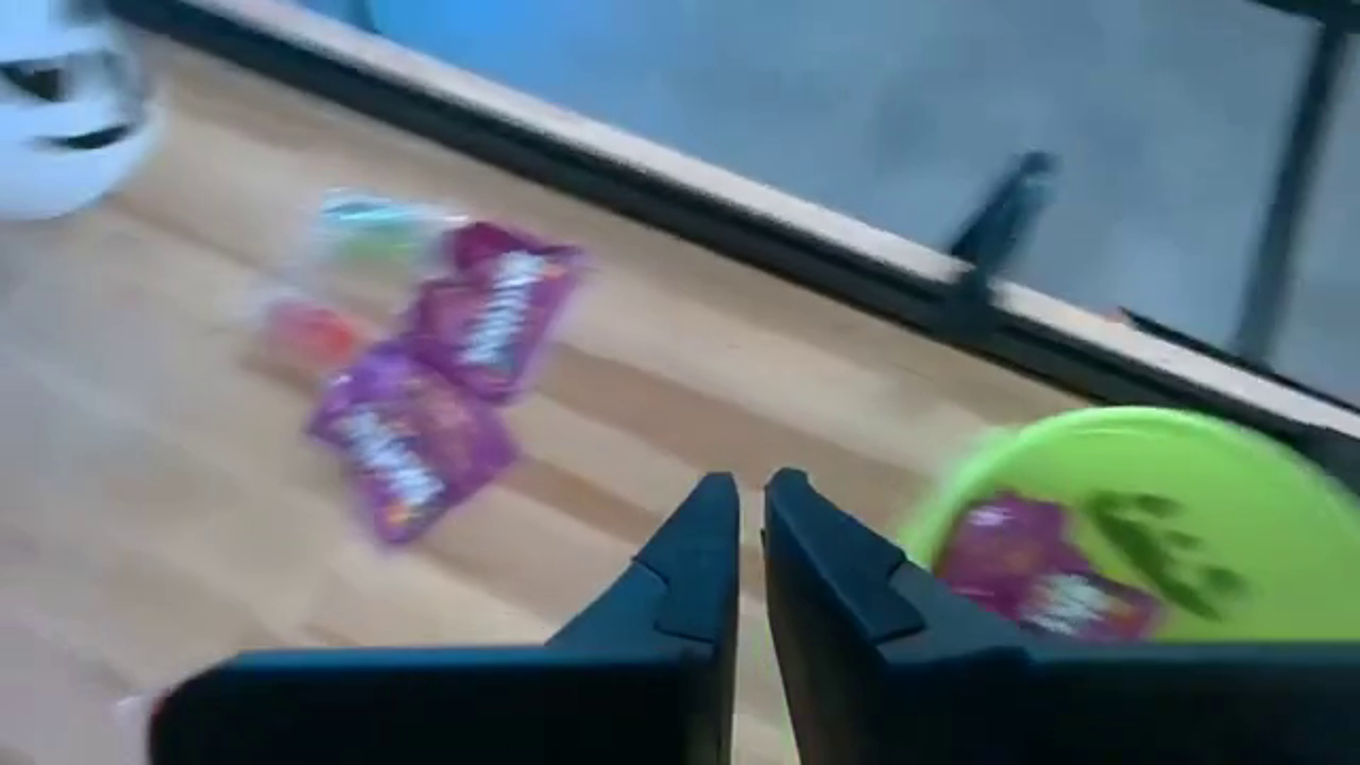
From the lens, the magenta-purple packet near (483,317) is about 322 mm away.
Checking the lime green bucket against the purple packet near (421,443), the farther from the camera turns out to be the purple packet.
The breadth of the purple packet near (421,443) is about 61 mm.
